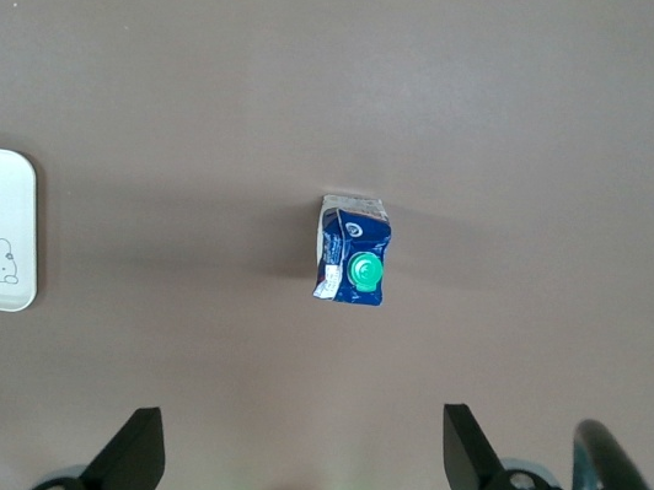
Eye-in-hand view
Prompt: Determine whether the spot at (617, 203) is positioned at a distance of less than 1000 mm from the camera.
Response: Yes

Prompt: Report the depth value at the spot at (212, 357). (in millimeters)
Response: 676

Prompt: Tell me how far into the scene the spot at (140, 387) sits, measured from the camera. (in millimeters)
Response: 689

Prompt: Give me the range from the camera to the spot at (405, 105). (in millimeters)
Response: 591

